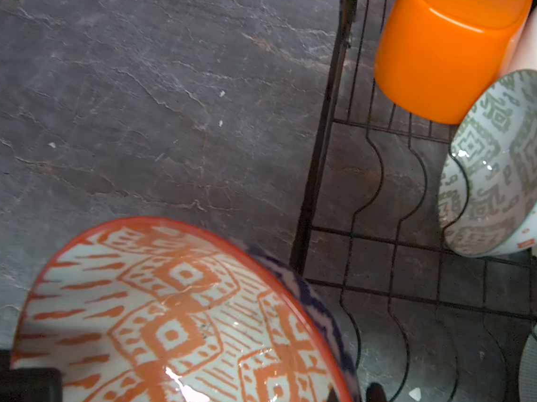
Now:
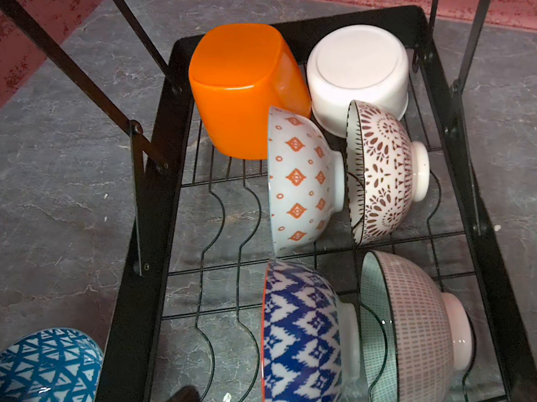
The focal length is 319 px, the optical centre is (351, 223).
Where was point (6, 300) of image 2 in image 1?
[92, 186]
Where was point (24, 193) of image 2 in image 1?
[118, 55]
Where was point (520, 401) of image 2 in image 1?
on the gripper
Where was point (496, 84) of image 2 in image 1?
out of view
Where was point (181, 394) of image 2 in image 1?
on the gripper
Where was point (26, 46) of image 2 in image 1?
out of view
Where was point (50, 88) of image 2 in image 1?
out of view
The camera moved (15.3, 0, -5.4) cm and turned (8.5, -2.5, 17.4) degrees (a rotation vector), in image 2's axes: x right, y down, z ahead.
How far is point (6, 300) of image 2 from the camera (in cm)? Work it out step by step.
Same point in image 1: (92, 186)
Lens distortion: small
Without the rotation = (92, 186) rotated by (-8.5, 2.5, -17.4) degrees = (119, 308)
Shift in x = 119 - 6 = 113 px
Pixels from centre = 119 - 351 = -232 px
Depth = (focal length * move right - pixels from centre * move ahead) / shift = (319 * 15.3 - (-232) * (-5.4)) / 113 = (4880.7 - 1252.8) / 113 = 3627.9 / 113 = 32.1 cm
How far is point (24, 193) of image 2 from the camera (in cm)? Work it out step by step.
Same point in image 1: (118, 55)
Lens distortion: small, but non-square pixels can throw off triangulation
Depth ~ 37.4 cm
